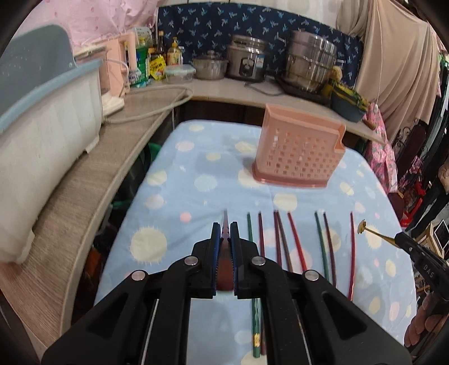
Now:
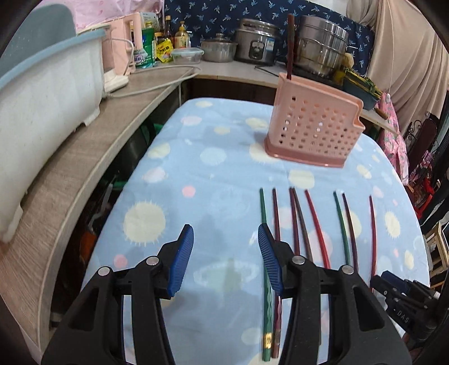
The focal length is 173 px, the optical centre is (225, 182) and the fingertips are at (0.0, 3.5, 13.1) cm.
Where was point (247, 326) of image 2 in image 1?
[239, 328]
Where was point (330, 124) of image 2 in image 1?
[312, 151]
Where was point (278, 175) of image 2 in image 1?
[264, 200]
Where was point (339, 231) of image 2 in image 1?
[319, 247]
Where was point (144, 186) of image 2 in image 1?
[146, 213]
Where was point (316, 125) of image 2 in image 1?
[299, 153]
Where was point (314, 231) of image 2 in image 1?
[295, 249]
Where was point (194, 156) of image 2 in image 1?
[188, 183]
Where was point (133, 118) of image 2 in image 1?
[132, 147]
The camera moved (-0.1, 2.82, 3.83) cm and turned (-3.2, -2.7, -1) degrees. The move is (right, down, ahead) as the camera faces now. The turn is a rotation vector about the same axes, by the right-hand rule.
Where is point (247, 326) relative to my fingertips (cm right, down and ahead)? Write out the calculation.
In image 1: (239, 328)
Lens distortion: too large to triangulate
Estimated depth ~ 13.7 cm
Right of the camera ~ 2.4 cm
Down from the camera ~ 15.5 cm
From the fingertips = (right, down, depth) - fingertips = (2.4, 15.5, 13.7) - (0.0, 3.5, 13.1) = (2.4, 12.0, 0.6) cm
Would the fingertips close on that exact spot? no
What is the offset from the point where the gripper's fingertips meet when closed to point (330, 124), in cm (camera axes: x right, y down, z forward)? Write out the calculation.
In image 1: (312, 151)
Lens distortion: too large to triangulate
Estimated depth ~ 24.4 cm
Right of the camera ~ 18.1 cm
Down from the camera ~ -9.8 cm
From the fingertips = (right, down, depth) - fingertips = (18.1, -9.8, 24.4) - (0.0, 3.5, 13.1) = (18.1, -13.3, 11.3) cm
Would the fingertips close on that exact spot? no
